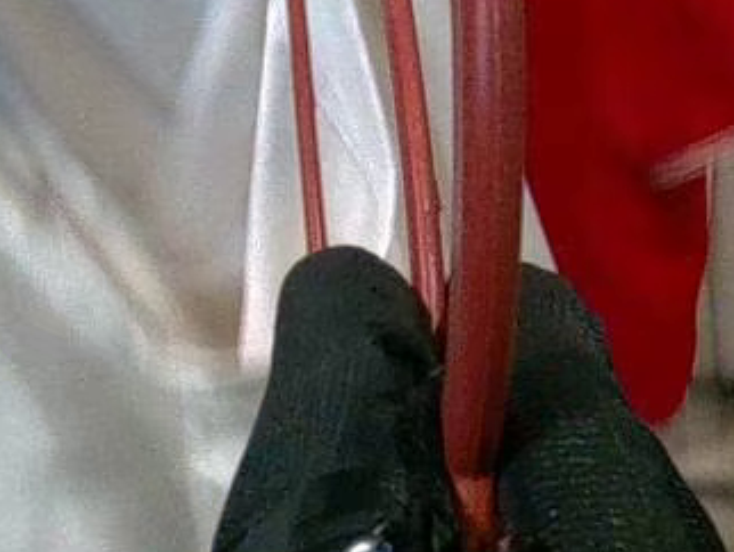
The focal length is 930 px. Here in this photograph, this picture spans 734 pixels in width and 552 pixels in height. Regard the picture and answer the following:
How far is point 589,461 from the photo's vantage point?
2.47 inches

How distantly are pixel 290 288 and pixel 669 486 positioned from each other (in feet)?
0.125

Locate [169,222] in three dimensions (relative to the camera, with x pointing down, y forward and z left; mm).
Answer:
(-11, 189, 41)

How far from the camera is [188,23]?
0.600 ft

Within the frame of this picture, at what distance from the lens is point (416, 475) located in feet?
0.203

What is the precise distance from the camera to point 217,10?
18.4cm

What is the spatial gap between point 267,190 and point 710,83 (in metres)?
0.467

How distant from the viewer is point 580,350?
0.074 meters

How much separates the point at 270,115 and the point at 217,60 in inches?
0.61

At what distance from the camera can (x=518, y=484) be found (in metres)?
0.064

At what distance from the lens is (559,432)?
6.6 centimetres

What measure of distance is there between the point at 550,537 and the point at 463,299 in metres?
0.016

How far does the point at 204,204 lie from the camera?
7.50 inches

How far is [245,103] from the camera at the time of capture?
7.47 inches

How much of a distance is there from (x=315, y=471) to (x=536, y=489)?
15 mm

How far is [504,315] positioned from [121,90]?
140 mm

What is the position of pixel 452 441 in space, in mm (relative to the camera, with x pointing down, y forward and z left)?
(11, 65, -6)

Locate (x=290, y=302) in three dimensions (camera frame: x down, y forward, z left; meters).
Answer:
(0.002, 0.083, 0.007)
